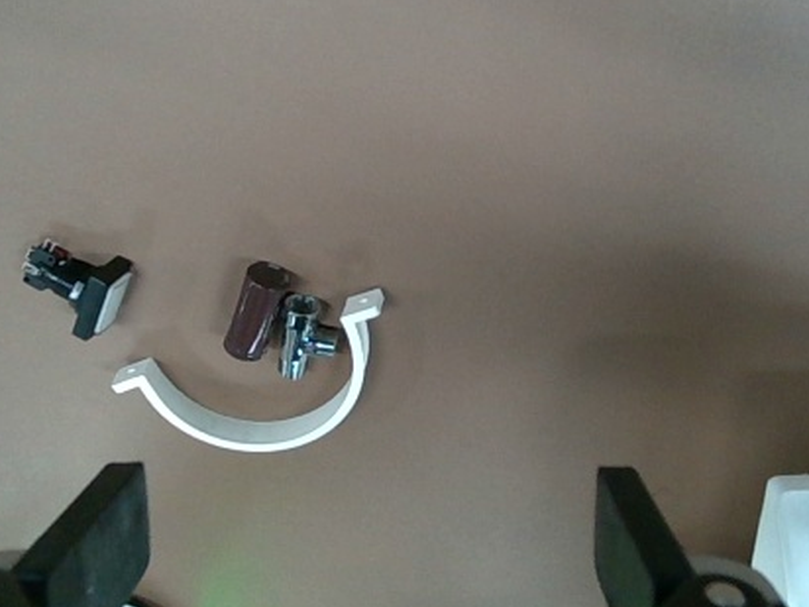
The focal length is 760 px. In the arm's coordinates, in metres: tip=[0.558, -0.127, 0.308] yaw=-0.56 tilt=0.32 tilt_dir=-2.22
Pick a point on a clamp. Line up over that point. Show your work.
Clamp: at (256, 431)
Going straight down, the gripper lands at: (413, 115)
Offset right in the image: about -0.119 m
Offset up in the image: about -0.233 m
Image right, in the arm's axes = (cos(yaw), sin(yaw)) = (cos(-0.56), sin(-0.56)) = (0.847, -0.531)
Image up, in the arm's axes = (-sin(yaw), cos(yaw)) = (0.531, 0.847)
Move = offset right * image right + offset up * image up = -0.119 * (0.847, -0.531) + (-0.233) * (0.531, 0.847) = (-0.225, -0.134) m
New position = tip + move = (0.558, -0.127) + (-0.225, -0.134) = (0.333, -0.261) m
Distance to move = sqrt((-0.225)^2 + (-0.134)^2) = 0.262 m
Lined up already (within 0.02 m)? 0.262 >= 0.02, so no
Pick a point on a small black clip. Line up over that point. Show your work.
Small black clip: at (89, 287)
Going straight down, the gripper lands at: (413, 115)
Offset right in the image: about -0.207 m
Offset up in the image: about -0.104 m
Image right, in the arm's axes = (cos(yaw), sin(yaw)) = (cos(-0.56), sin(-0.56)) = (0.847, -0.531)
Image up, in the arm's axes = (-sin(yaw), cos(yaw)) = (0.531, 0.847)
Move = offset right * image right + offset up * image up = -0.207 * (0.847, -0.531) + (-0.104) * (0.531, 0.847) = (-0.231, 0.022) m
New position = tip + move = (0.558, -0.127) + (-0.231, 0.022) = (0.327, -0.105) m
Distance to move = sqrt((-0.231)^2 + 0.022^2) = 0.232 m
Lined up already (within 0.02 m)? 0.232 >= 0.02, so no
